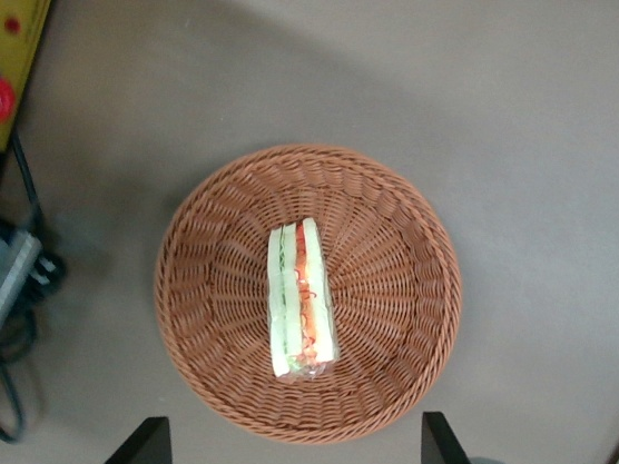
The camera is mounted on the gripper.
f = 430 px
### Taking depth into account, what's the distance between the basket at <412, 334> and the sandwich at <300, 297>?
141 millimeters

